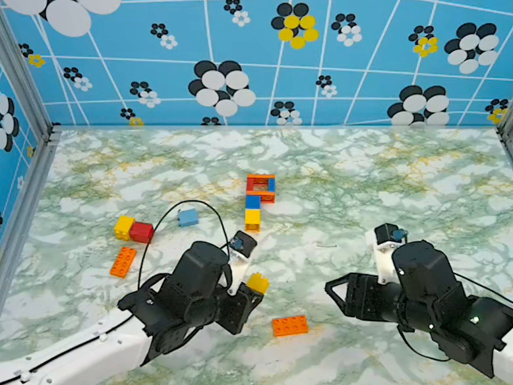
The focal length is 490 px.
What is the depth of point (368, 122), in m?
1.264
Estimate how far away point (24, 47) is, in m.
1.078
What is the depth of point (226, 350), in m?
0.880
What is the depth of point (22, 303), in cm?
93.6
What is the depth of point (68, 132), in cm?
121.8
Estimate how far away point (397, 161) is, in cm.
115.9
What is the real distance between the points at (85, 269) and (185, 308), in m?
0.419
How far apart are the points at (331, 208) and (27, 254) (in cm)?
65.2
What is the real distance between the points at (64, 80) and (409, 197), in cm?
84.6
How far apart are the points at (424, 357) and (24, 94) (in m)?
1.011
